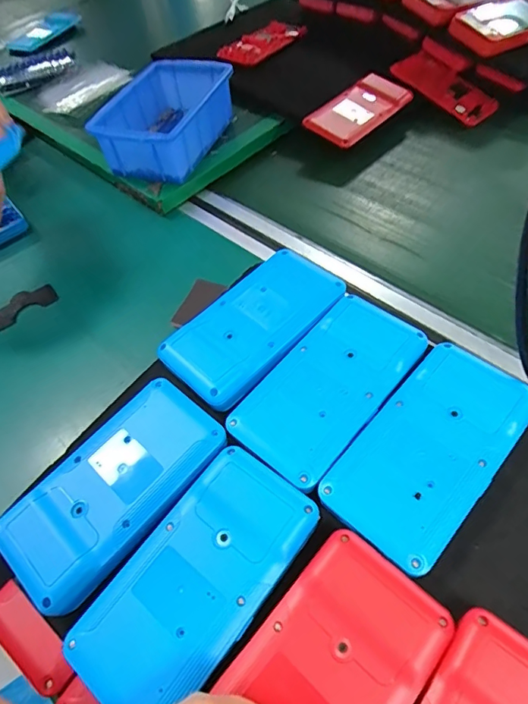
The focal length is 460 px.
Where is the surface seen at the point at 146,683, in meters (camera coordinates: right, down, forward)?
(-0.050, 0.140, 0.195)

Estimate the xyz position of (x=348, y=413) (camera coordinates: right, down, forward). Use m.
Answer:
(0.047, 0.034, 0.254)

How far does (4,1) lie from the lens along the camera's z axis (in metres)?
0.998

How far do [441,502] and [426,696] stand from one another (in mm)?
77

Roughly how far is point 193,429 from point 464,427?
145 mm

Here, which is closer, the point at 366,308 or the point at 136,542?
the point at 136,542

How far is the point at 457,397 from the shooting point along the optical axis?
0.817 feet

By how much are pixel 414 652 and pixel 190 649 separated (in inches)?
3.70

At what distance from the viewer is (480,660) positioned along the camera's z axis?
18.2 centimetres

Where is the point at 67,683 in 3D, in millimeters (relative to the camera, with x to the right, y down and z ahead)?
(-95, 161, 222)

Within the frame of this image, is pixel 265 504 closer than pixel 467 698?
No

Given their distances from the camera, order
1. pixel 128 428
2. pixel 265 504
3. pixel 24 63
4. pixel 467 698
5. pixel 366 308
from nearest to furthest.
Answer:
pixel 467 698 < pixel 265 504 < pixel 128 428 < pixel 366 308 < pixel 24 63

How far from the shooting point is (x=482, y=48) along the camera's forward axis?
492mm

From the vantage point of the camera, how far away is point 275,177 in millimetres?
479

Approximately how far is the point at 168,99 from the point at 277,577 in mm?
500

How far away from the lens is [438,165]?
0.474 m

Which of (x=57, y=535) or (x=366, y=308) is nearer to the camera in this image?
(x=57, y=535)

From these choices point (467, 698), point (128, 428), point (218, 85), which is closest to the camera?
point (467, 698)

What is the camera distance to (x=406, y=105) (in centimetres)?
50.6

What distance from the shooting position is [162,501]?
23.9 cm

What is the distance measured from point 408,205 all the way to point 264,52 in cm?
32.2

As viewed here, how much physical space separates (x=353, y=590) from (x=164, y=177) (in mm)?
408

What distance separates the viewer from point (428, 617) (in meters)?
0.193
